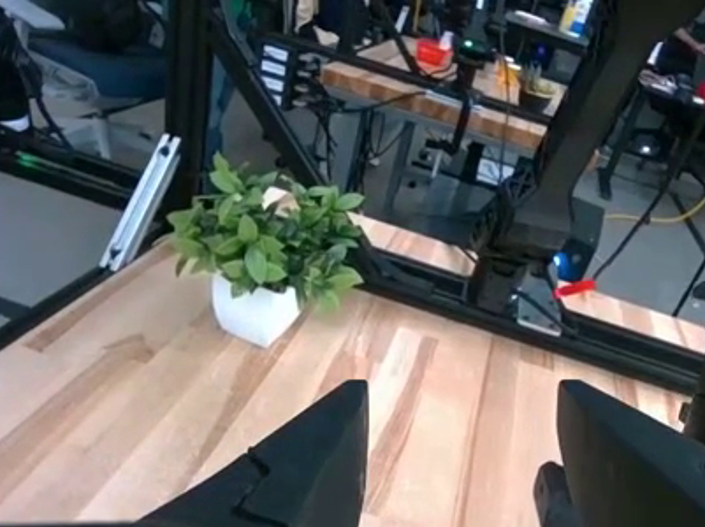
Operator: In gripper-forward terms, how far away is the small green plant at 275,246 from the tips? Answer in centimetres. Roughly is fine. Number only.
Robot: 32
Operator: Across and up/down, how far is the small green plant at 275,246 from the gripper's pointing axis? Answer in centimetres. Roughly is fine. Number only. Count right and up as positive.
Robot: (-12, -5)
